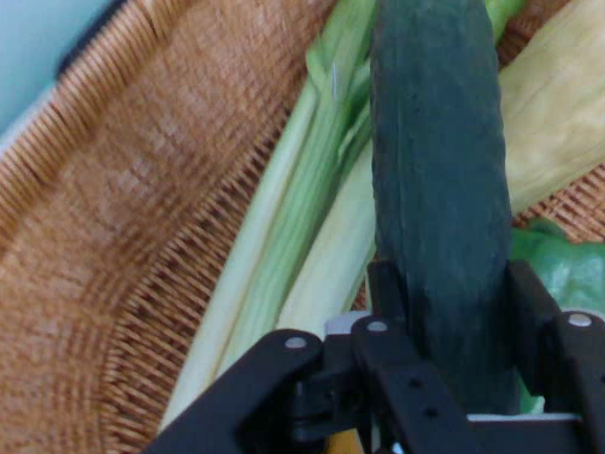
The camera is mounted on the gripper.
Prompt: If you stretched a string from the cucumber seen at x=440, y=161 straight to the pale green leek seen at x=297, y=222, how long would it be?
1: 0.123 m
2: 0.218 m
Response: 1

Prompt: Quick one: depth of the cucumber seen at x=440, y=161?
1: 0.103 m
2: 0.436 m
3: 0.270 m
4: 0.167 m
Response: 4

Prompt: From this vantage point, how far off is the pale green leek seen at x=297, y=222?
1: 0.040 m
2: 0.284 m
3: 0.077 m
4: 0.148 m
Response: 2

